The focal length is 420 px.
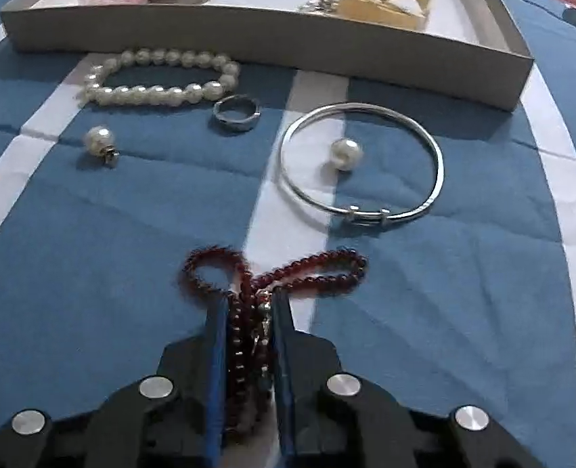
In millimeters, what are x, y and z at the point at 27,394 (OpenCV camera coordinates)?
(-82, 54, 109)

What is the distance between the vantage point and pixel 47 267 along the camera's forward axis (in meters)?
0.136

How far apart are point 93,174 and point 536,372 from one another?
0.620ft

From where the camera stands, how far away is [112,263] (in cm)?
13.9

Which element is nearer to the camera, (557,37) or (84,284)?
(84,284)

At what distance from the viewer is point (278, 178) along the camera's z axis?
16.6 centimetres

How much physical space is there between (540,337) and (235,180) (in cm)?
13.2

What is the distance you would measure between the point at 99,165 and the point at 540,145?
0.215 m

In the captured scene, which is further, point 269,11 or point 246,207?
point 269,11

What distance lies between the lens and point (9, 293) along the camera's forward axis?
129 millimetres

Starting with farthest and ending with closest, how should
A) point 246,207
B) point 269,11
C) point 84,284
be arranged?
point 269,11, point 246,207, point 84,284

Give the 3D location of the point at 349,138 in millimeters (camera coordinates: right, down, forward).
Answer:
(28, -42, 181)

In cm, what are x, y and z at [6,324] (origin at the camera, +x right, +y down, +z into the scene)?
(-9.9, 3.4, 12.2)

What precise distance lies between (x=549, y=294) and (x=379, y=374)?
7.7 centimetres

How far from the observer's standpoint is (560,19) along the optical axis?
30.0 centimetres

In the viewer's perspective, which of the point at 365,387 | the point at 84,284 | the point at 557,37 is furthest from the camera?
the point at 557,37

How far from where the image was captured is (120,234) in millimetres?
147

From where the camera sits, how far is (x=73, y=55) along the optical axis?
22.0 cm

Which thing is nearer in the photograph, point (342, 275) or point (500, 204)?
point (342, 275)

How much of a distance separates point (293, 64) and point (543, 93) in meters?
0.159

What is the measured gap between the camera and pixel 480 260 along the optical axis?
146 millimetres

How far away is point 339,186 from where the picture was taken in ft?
0.538
